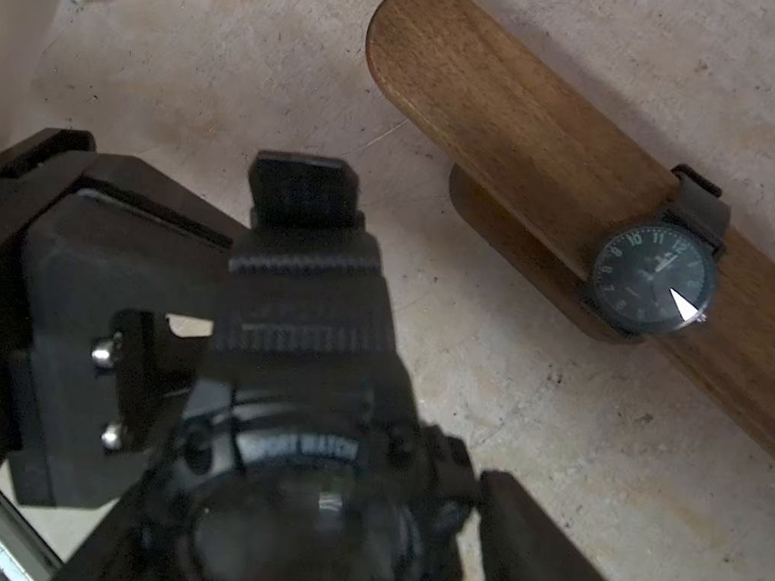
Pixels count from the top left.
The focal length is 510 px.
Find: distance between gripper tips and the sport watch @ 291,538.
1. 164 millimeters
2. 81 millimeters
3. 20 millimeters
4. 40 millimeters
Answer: 3
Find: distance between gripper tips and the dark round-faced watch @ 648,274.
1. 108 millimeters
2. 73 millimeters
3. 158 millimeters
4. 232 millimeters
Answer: 3
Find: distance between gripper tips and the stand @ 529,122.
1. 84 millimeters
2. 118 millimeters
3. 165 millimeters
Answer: 3
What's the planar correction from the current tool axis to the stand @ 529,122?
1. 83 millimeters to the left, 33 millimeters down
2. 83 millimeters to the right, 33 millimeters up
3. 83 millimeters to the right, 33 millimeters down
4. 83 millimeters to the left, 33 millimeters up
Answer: 2
